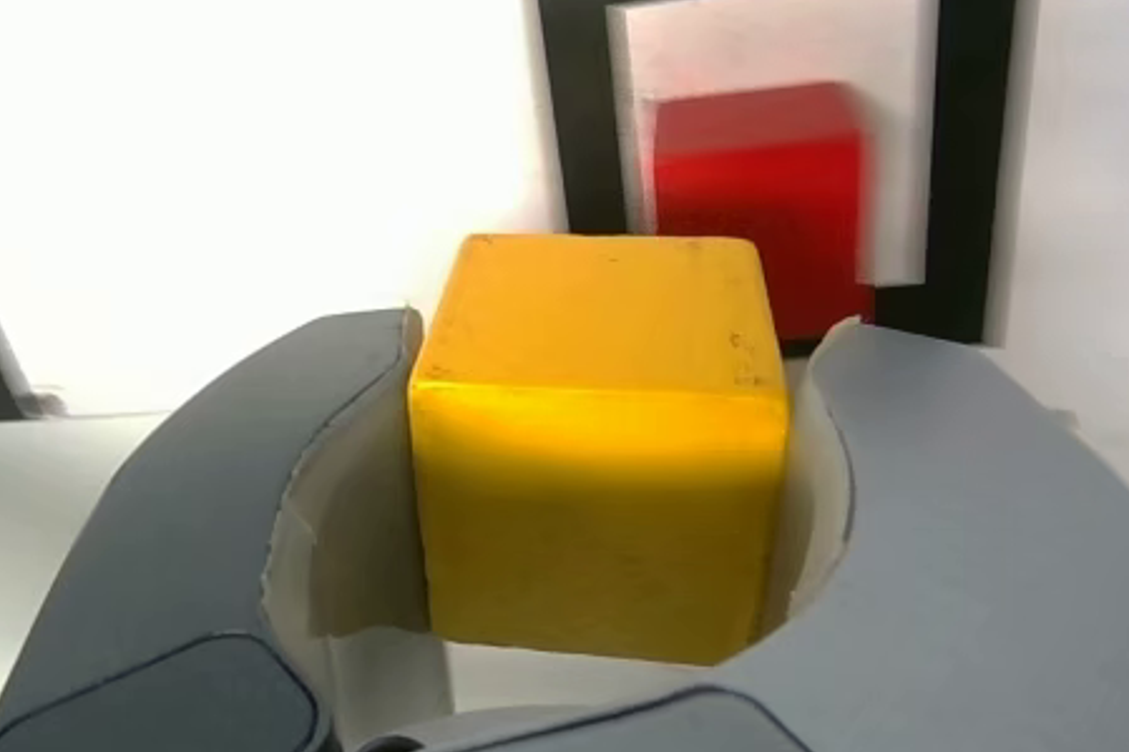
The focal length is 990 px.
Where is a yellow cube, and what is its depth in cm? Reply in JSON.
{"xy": [599, 443], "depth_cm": 10.1}
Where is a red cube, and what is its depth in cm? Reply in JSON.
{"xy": [758, 179], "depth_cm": 17.7}
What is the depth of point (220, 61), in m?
0.233
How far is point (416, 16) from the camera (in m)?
0.218
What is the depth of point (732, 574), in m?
0.107
